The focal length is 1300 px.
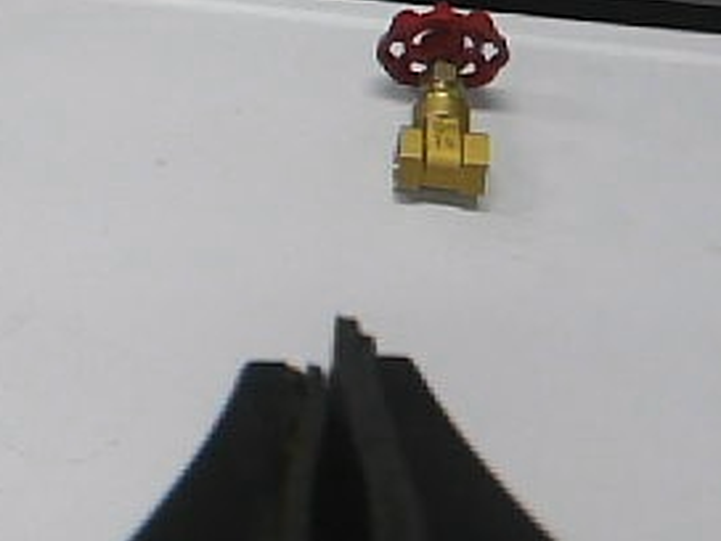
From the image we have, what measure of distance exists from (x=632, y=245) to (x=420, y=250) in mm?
80

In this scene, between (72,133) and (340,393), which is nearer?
(340,393)

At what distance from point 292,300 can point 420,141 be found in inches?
3.11

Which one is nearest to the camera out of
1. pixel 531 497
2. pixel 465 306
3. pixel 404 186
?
pixel 531 497

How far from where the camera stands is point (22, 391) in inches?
16.38

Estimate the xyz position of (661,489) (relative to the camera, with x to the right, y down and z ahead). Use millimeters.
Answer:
(94, 68, 419)

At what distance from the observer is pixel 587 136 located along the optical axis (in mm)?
524

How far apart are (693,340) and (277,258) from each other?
148 millimetres

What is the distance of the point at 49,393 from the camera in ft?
1.367

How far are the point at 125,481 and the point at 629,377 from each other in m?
0.170

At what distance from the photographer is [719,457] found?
429 millimetres

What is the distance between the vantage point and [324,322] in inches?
17.69

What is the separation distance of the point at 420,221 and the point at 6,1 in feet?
0.679

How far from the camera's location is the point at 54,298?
44.2 cm

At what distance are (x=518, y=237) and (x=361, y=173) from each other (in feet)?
0.211

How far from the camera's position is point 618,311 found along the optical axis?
46.5 centimetres

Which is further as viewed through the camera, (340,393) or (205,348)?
(205,348)

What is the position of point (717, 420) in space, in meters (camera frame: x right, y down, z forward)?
(0.117, 0.048, 0.438)

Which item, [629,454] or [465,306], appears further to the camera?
[465,306]

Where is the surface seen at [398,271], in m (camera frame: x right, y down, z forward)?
(0.014, 0.000, 0.467)

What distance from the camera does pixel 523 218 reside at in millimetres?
491

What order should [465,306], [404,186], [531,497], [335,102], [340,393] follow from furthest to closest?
[335,102] > [404,186] > [465,306] > [531,497] > [340,393]

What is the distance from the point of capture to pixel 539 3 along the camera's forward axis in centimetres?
57.9
